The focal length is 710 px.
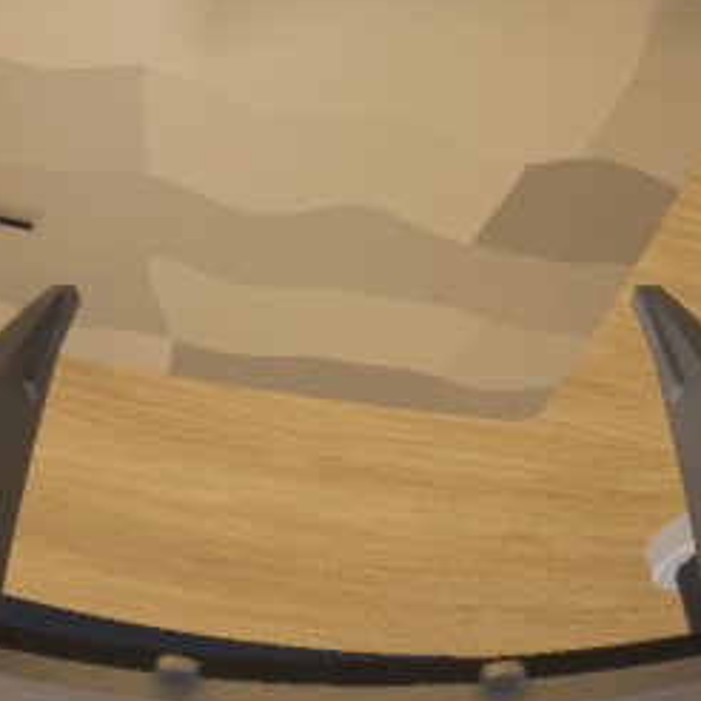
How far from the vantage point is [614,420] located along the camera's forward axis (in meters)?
0.289

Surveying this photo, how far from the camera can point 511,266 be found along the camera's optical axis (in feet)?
0.729

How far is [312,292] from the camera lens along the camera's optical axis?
9.01 inches

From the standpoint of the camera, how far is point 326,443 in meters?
0.293

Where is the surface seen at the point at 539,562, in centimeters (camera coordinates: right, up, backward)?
(10.9, -12.6, -39.2)

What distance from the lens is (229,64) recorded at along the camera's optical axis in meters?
0.169

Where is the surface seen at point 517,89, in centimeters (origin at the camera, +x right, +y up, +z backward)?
(4.5, 6.9, -17.5)

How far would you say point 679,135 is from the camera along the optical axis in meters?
0.185

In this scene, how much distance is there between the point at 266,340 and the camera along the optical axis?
24.6cm

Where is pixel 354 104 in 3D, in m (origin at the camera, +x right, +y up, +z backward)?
(0.001, 0.065, -0.179)

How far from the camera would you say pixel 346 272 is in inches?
8.76

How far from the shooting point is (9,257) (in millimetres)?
216
